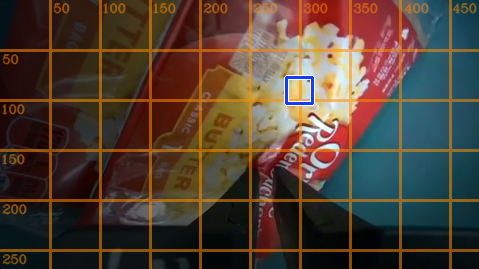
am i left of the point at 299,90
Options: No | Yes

Yes

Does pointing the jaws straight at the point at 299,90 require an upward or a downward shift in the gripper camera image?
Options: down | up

up

